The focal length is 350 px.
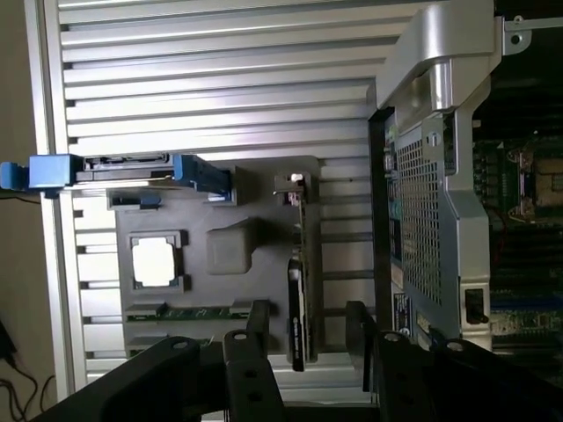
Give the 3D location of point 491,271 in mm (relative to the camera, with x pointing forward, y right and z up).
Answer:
(335, 205, -55)

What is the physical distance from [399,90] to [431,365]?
0.207 m

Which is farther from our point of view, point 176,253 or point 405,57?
point 176,253

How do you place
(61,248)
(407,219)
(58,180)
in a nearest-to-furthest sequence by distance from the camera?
(58,180) → (407,219) → (61,248)

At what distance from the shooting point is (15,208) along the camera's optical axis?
1289mm

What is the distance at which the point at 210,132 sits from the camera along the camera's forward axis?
0.369 metres

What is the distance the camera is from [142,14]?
367 mm

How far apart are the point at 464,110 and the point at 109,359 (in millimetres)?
417

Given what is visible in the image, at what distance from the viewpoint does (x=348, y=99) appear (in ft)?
1.174

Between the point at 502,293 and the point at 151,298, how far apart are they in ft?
1.172

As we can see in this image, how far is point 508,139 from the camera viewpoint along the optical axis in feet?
1.076

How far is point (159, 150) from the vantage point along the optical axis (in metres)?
0.373

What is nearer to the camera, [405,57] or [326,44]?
[405,57]

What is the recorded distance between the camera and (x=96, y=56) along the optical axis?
0.373 meters

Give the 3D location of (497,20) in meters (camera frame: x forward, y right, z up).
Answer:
(0.184, 0.116, 0.104)

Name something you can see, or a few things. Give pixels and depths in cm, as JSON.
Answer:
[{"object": "gpu", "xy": [298, 308], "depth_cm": 28.8}]

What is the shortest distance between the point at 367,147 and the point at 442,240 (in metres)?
0.171

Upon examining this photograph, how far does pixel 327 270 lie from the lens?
0.367m
